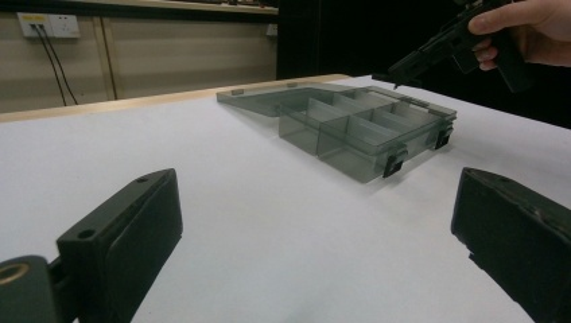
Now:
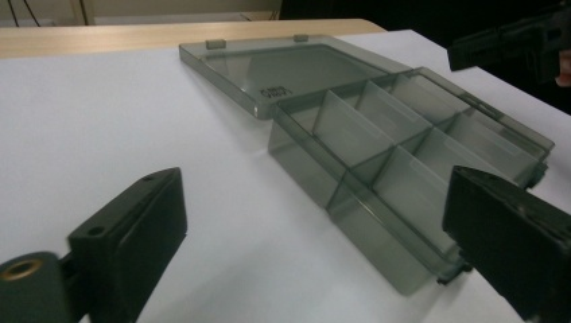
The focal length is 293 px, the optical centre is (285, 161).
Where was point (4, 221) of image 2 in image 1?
[153, 164]
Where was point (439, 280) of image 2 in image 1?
[384, 176]
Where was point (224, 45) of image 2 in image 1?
[242, 92]
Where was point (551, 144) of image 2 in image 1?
[454, 112]
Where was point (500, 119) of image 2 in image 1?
[426, 106]
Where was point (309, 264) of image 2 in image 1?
[309, 175]
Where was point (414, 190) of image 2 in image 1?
[365, 137]
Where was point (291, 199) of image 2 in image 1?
[296, 153]
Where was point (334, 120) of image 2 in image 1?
[316, 114]
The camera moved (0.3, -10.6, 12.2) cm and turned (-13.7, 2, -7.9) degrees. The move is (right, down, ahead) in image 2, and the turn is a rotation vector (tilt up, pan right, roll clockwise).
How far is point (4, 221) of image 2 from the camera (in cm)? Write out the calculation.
Same point in image 1: (153, 164)
Lens distortion: small
Corrected for the turn = (153, 164) rotated by (13.7, -2, 7.9) degrees = (142, 72)
Parallax in y = 72 - 221 = -149 px
Pixels from centre = 72 - 161 = -89 px
Depth = (focal length * move down - pixels from centre * move ahead) / parallax = (293 * (-10.6) - (-89) * 12.2) / (-149) = (-3105.8 - (-1085.8)) / (-149) = -2020 / (-149) = 13.6 cm
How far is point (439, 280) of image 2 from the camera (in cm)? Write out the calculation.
Same point in image 1: (384, 176)
Lens distortion: small
Corrected for the turn = (384, 176) rotated by (13.7, -2, 7.9) degrees = (376, 119)
Parallax in y = 119 - 280 = -161 px
Pixels from centre = 119 - 161 = -42 px
Depth = (focal length * move down - pixels from centre * move ahead) / parallax = (293 * (-10.6) - (-42) * 12.2) / (-161) = (-3105.8 - (-512.4)) / (-161) = -2593.4 / (-161) = 16.1 cm
